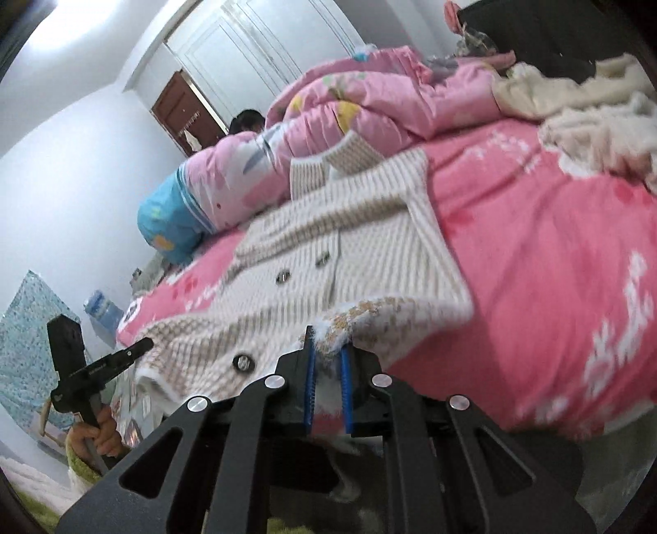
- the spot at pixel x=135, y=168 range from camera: 6.8ft
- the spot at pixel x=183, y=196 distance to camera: 2.6ft
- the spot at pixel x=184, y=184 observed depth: 2.6ft
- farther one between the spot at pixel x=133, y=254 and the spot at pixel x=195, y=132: The spot at pixel x=195, y=132
